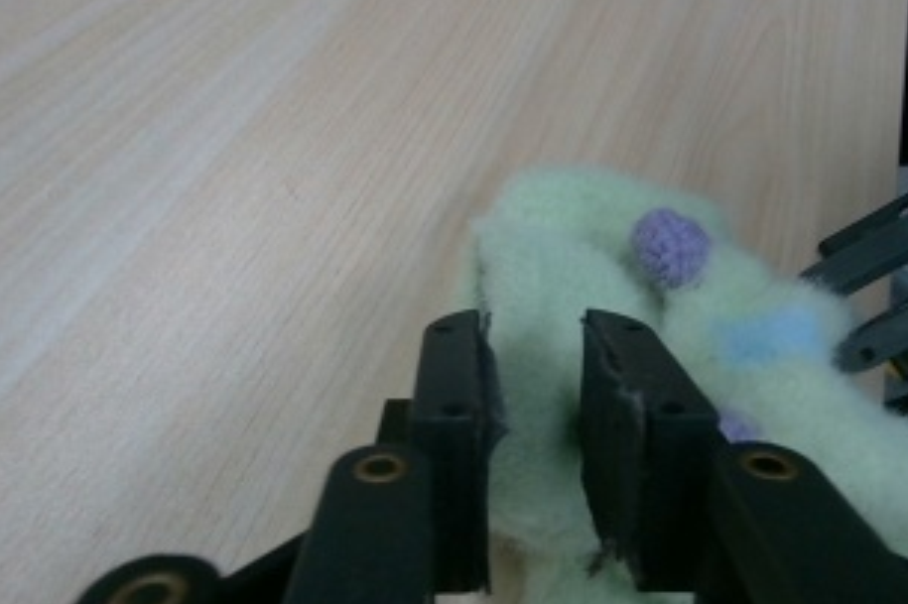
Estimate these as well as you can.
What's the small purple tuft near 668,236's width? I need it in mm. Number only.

14

